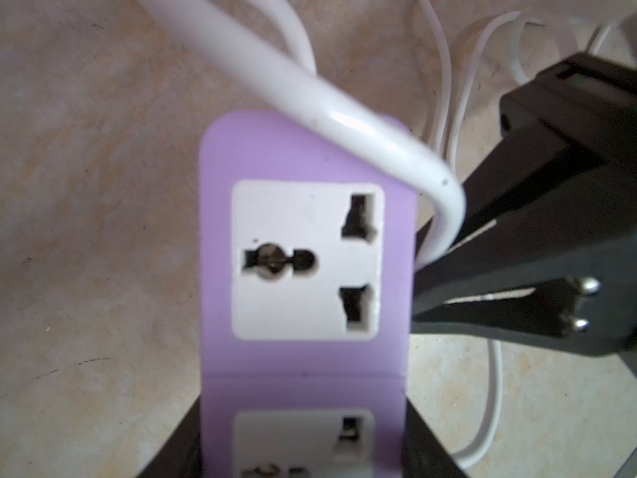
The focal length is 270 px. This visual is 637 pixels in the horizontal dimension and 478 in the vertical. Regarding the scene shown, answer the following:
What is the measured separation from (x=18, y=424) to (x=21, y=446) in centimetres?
1.4

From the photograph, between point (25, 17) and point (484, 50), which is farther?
point (484, 50)

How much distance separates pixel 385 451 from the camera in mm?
67

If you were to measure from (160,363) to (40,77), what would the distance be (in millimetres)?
209

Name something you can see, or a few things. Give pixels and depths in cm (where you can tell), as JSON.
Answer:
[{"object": "power strip", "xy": [303, 158], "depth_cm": 5.7}, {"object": "cord", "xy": [331, 112]}]

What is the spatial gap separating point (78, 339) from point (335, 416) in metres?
0.206

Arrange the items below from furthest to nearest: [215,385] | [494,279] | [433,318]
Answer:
[433,318]
[494,279]
[215,385]

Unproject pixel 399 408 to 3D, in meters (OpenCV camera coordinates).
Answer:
(0.019, 0.039, 0.067)

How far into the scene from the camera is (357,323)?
0.216ft

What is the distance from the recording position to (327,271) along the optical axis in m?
0.061

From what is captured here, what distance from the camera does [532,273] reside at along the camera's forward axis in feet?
0.262

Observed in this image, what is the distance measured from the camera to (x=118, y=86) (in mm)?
187

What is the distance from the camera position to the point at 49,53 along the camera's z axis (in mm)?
177

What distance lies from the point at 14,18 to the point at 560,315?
1.158 ft

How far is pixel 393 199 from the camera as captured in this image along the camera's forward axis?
6.2 cm

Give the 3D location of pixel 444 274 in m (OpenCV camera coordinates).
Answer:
(0.042, 0.011, 0.093)

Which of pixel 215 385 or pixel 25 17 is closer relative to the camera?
pixel 215 385

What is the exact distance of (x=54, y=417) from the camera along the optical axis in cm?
17.1
